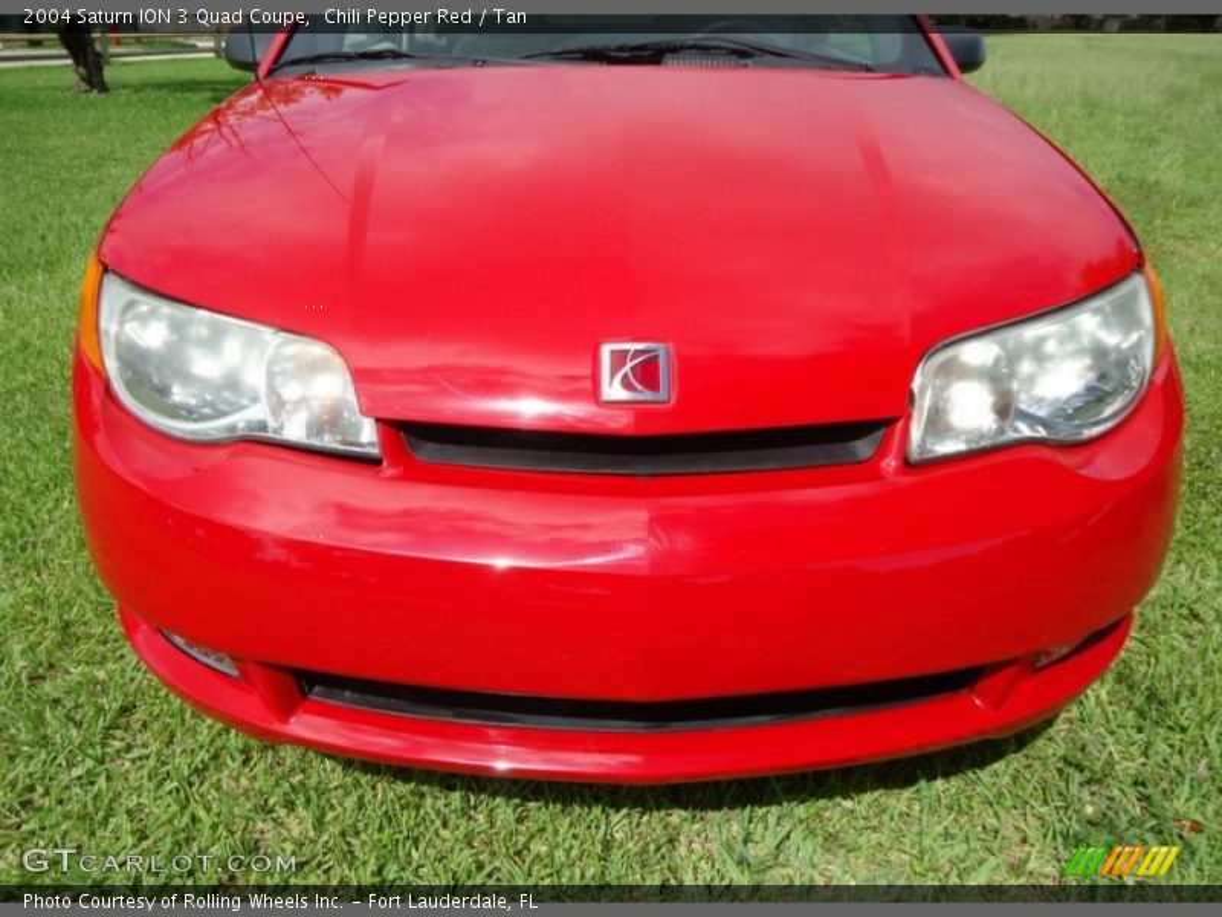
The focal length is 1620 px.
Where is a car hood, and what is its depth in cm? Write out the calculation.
Position in the image: (620, 234)
Edge pixels: (109, 226), (1132, 242)
Span in the image = √((1132 − 109)² + (242 − 226)²) = 1023 px
Actual span ≈ 151.2 cm
Depth = focal length × actual span / span in the image = 1620 × 151.2 / 1023 = 239.4 cm
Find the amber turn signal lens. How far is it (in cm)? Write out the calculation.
Position in the image: (90, 314)
Edge pixels: (90, 255), (90, 364)
Span in the image = 364 − 255 = 109 px
Actual span ≈ 16.4 cm
Depth = focal length × actual span / span in the image = 1620 × 16.4 / 109 = 243.7 cm
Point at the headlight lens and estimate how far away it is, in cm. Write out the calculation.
Position in the image: (225, 375)
Edge pixels: (100, 329), (375, 430)
Span in the image = √((375 − 100)² + (430 − 329)²) = 293 px
Actual span ≈ 41.2 cm
Depth = focal length × actual span / span in the image = 1620 × 41.2 / 293 = 227.8 cm
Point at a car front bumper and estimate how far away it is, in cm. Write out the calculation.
Position in the image: (631, 596)
Edge pixels: (104, 581), (1143, 589)
Span in the image = √((1143 − 104)² + (589 − 581)²) = 1039 px
Actual span ≈ 140.7 cm
Depth = focal length × actual span / span in the image = 1620 × 140.7 / 1039 = 219.4 cm
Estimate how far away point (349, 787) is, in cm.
268.6
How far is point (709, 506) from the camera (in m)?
2.152
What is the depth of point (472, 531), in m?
2.141
